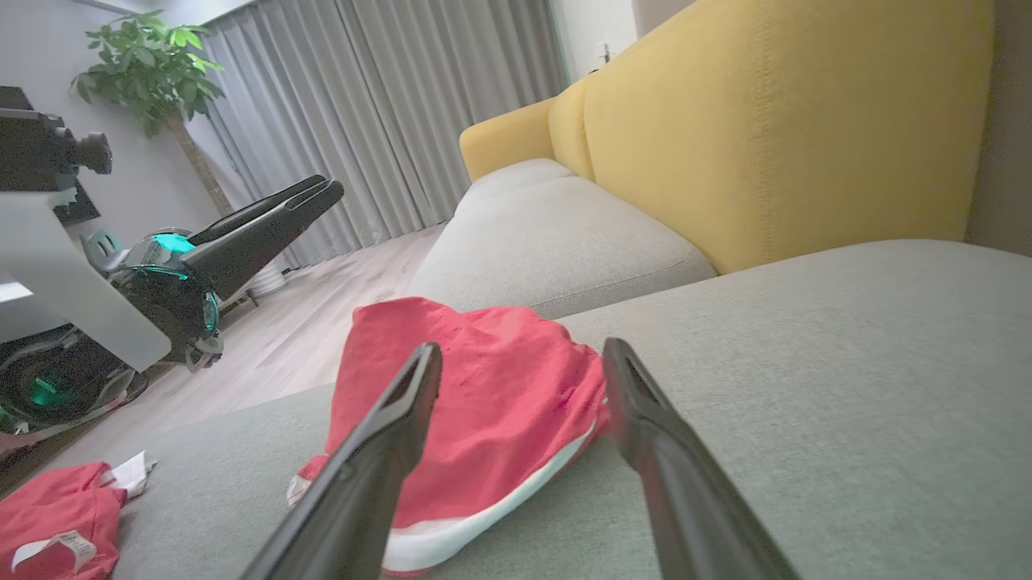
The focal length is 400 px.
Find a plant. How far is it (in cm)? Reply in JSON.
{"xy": [145, 57], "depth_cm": 221.3}
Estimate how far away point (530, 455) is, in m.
0.209
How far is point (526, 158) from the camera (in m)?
2.601
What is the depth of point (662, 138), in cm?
70.7
